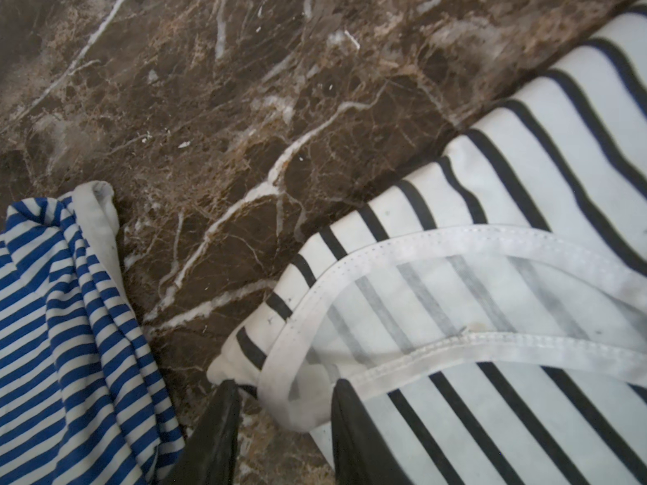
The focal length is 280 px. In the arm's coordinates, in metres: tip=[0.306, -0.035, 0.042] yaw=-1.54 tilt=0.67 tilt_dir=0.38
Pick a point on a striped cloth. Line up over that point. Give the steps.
Striped cloth: pixel (30, 396)
Where the gripper would land: (292, 382)
Error right in the picture ≈ -0.142 m
Error up in the picture ≈ -0.020 m
Picture right, in the arm's axes = (cos(yaw), sin(yaw)) = (cos(-1.54), sin(-1.54)) = (0.031, -1.000)
Picture up, in the arm's axes = (-sin(yaw), cos(yaw)) = (1.000, 0.031)
Move = error right * picture right + error up * picture up = -0.142 * (0.031, -1.000) + (-0.020) * (1.000, 0.031) = (-0.024, 0.141) m
Goal = tip + move = (0.306, -0.035) + (-0.024, 0.141) = (0.282, 0.106) m
Distance to move = sqrt((-0.024)^2 + 0.141^2) = 0.143 m
Lined up already (within 0.02 m)? 0.143 >= 0.02, so no
